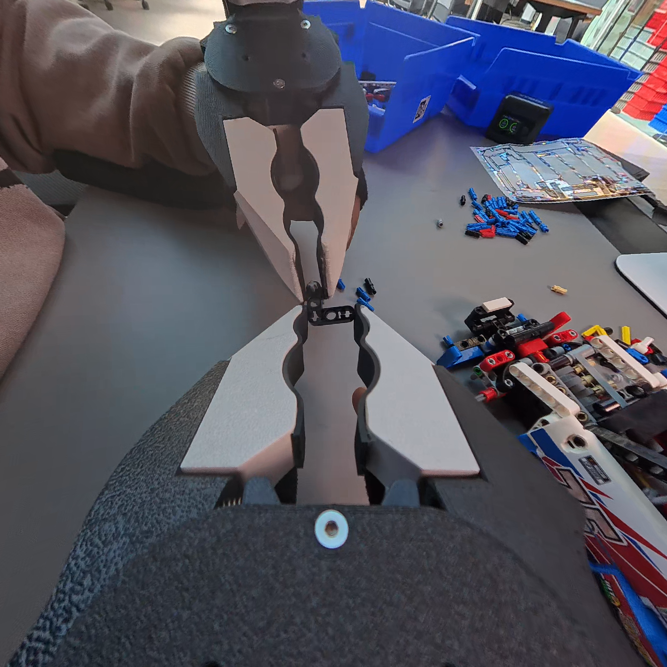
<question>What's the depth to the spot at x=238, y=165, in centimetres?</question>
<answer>14.3 centimetres</answer>
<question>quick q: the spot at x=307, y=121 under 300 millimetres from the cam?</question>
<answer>yes</answer>
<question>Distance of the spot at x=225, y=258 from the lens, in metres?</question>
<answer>0.238 metres</answer>
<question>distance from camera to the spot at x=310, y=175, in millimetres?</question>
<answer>161 millimetres</answer>
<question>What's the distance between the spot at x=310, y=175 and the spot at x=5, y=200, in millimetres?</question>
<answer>202 millimetres</answer>
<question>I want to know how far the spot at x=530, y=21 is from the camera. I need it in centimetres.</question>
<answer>297.3 centimetres</answer>
